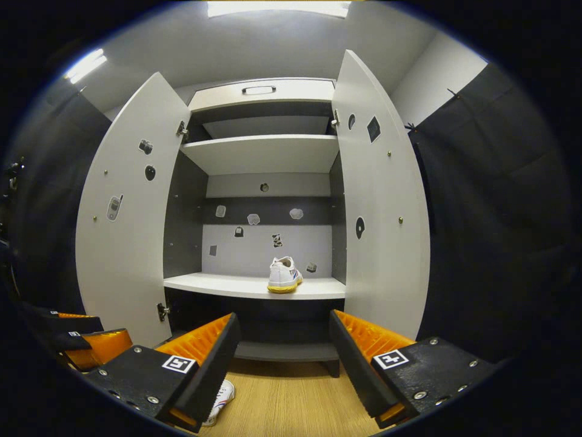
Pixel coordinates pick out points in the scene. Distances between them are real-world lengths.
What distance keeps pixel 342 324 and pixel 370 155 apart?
286 millimetres

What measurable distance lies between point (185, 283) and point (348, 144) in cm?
56.7

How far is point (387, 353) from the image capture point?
67 millimetres

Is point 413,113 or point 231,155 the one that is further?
point 413,113

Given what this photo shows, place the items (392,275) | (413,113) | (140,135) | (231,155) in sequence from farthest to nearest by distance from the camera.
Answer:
(413,113) > (231,155) > (140,135) > (392,275)

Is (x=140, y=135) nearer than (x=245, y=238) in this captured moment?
Yes

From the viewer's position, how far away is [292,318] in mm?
630

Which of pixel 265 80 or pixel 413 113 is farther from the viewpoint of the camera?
pixel 413 113

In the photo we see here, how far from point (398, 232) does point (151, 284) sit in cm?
51.4

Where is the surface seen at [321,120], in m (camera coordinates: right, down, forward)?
(0.118, -0.410, 0.626)

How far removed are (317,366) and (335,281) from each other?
1.110ft

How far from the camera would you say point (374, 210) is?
0.946ft

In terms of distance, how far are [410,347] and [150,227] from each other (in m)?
0.505

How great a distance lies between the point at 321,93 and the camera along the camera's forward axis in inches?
19.95

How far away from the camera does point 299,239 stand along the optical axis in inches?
28.55

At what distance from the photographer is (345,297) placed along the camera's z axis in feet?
1.299

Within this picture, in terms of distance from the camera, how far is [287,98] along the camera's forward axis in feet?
1.637

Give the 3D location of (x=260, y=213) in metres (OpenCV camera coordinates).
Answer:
(-0.115, -0.023, 0.739)

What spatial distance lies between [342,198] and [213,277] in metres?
0.499

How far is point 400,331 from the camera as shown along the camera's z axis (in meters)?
0.161

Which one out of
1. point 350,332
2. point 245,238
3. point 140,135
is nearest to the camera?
point 350,332

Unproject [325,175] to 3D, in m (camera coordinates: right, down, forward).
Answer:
(0.142, -0.200, 0.773)

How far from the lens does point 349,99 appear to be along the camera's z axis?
356 mm
